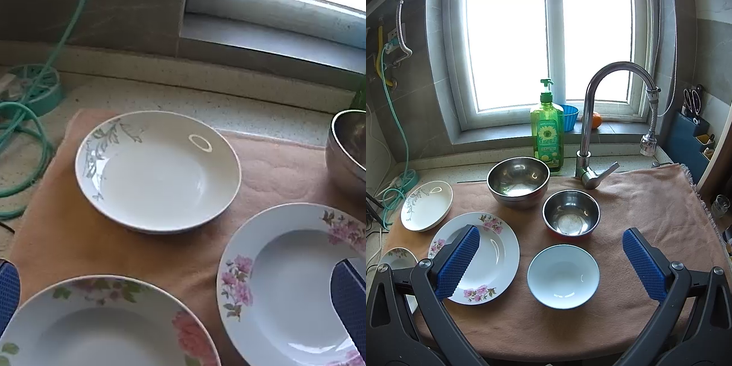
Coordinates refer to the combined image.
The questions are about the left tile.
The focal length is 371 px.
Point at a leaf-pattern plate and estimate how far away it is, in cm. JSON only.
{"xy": [157, 170], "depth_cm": 42.9}
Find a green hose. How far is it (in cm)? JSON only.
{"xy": [1, 144], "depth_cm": 46.7}
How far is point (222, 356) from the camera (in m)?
0.283
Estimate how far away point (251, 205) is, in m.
0.407
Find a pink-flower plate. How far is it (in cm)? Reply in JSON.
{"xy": [295, 288], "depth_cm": 33.2}
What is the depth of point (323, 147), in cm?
50.1
